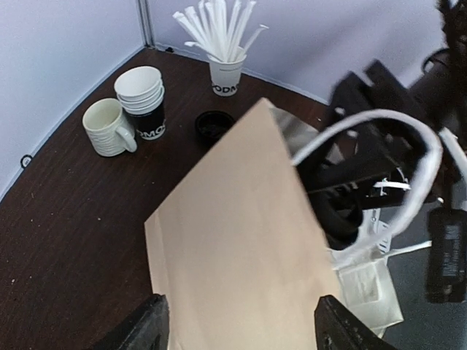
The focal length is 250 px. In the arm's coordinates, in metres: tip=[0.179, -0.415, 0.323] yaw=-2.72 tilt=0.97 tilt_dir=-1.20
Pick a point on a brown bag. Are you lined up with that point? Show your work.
Brown bag: at (241, 240)
Going straight down, the gripper lands at: (227, 313)
Error right in the picture ≈ 0.004 m
Error up in the picture ≈ 0.054 m
Picture right, in the arm's axes = (cos(yaw), sin(yaw)) = (cos(-2.72), sin(-2.72)) = (-0.912, -0.409)
Picture up, in the arm's axes = (-sin(yaw), cos(yaw)) = (0.409, -0.912)
Move = error right × picture right + error up × picture up = 0.004 × (-0.912, -0.409) + 0.054 × (0.409, -0.912) = (0.018, -0.051) m
Target = tip + move = (0.179, -0.415) + (0.018, -0.051) = (0.197, -0.466) m
Distance to move = √(0.018² + (-0.051)²) = 0.054 m
Lined up (within 0.02 m)? 0.054 ≥ 0.02, so no
